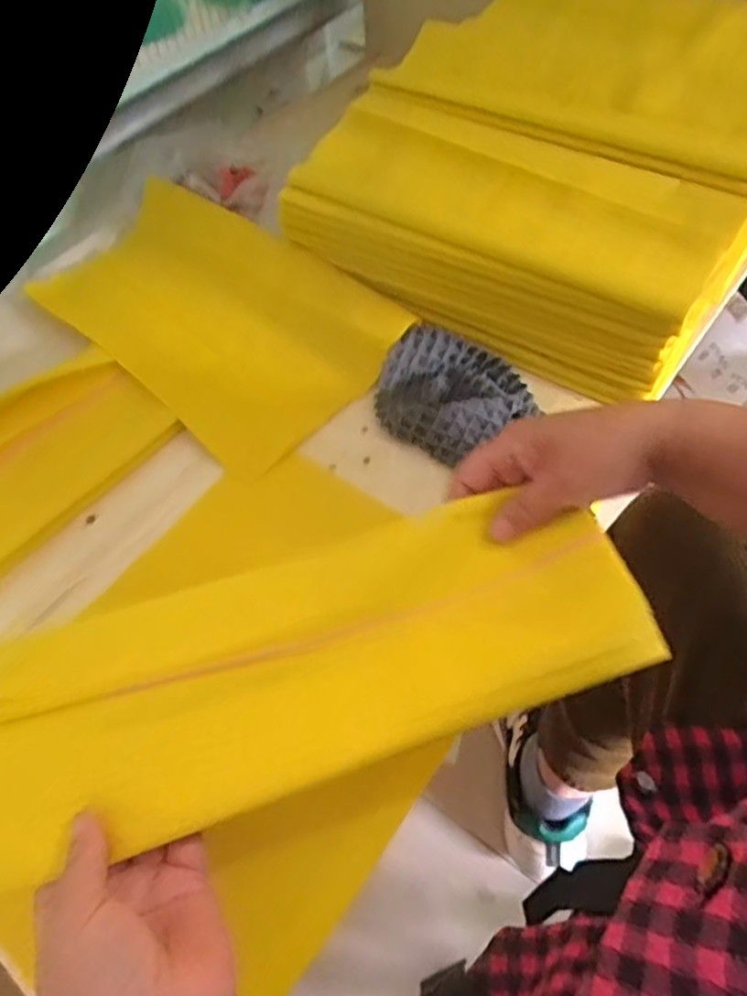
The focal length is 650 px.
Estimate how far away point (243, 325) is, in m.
0.600
